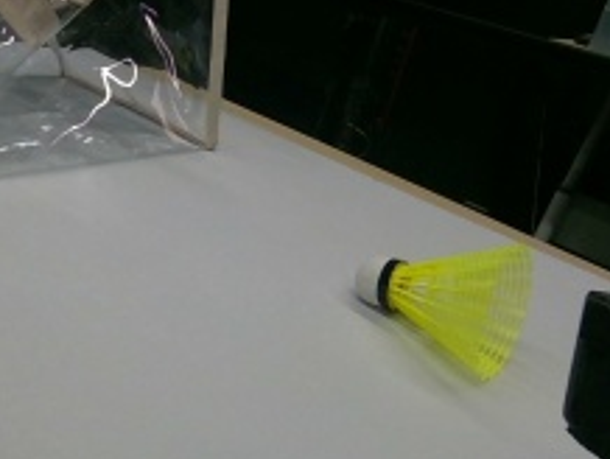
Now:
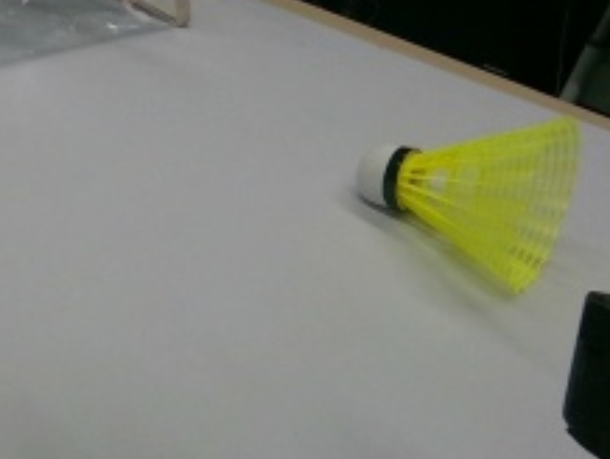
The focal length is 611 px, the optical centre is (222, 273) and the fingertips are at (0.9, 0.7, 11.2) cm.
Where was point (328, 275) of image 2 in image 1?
[332, 355]
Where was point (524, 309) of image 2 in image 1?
[491, 393]
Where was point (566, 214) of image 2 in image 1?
[524, 321]
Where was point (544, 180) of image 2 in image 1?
[505, 292]
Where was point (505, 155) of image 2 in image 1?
[474, 269]
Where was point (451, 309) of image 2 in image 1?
[431, 389]
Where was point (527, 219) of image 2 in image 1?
[492, 322]
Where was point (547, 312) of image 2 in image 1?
[510, 397]
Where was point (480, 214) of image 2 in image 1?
[454, 315]
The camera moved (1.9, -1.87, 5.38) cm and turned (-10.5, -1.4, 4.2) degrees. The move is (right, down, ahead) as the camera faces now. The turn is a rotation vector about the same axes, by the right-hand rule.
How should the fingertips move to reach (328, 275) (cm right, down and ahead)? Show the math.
In image 1: (332, 355)
Lens distortion: small
Corrected for the turn = (332, 355) rotated by (10.5, 1.4, -4.2) degrees = (348, 234)
Disparity in y = 234 - 275 = -41 px
Pixels from centre = 234 - 273 = -39 px
Depth = (focal length * move down - pixels from centre * move ahead) / disparity = (611 * (-1.87) - (-39) * 5.38) / (-41) = (-1142.57 - (-209.82)) / (-41) = -932.75 / (-41) = 22.8 cm
Right of the camera = (x - centre x) * depth / focal length = (328 - 222) * 22.8 / 611 = 4.0 cm
Down from the camera = (y - centre y) * depth / focal length = (275 - 273) * 22.8 / 611 = 0.1 cm
Offset = (right, down, depth) - fingertips = (4.0, 0.1, 22.8) - (0.9, 0.7, 11.2) = (3.1, -0.6, 11.6) cm
If I closed now, would that point be between the fingertips? no
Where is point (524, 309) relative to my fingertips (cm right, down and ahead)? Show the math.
In image 1: (491, 393)
Lens distortion: small
Corrected for the turn = (491, 393) rotated by (10.5, 1.4, -4.2) degrees = (509, 260)
Disparity in y = 260 - 309 = -49 px
Pixels from centre = 260 - 273 = -13 px
Depth = (focal length * move down - pixels from centre * move ahead) / disparity = (611 * (-1.87) - (-13) * 5.38) / (-49) = (-1142.57 - (-69.94)) / (-49) = -1072.63 / (-49) = 21.9 cm
Right of the camera = (x - centre x) * depth / focal length = (524 - 222) * 21.9 / 611 = 10.8 cm
Down from the camera = (y - centre y) * depth / focal length = (309 - 273) * 21.9 / 611 = 1.3 cm
Offset = (right, down, depth) - fingertips = (10.8, 1.3, 21.9) - (0.9, 0.7, 11.2) = (9.9, 0.6, 10.7) cm
If I closed now, would that point be between the fingertips? no
